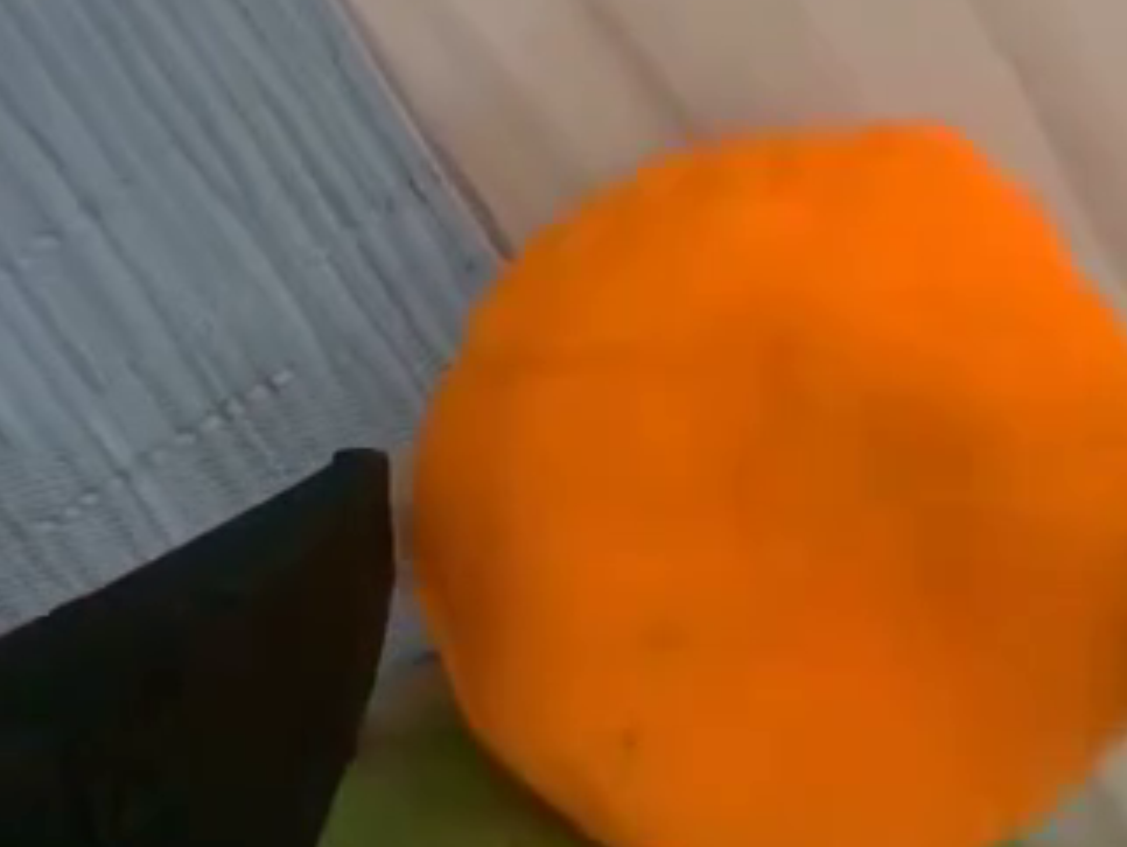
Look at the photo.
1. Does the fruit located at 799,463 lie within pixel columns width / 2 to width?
Yes
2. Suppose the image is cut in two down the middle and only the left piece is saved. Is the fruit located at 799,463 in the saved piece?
No
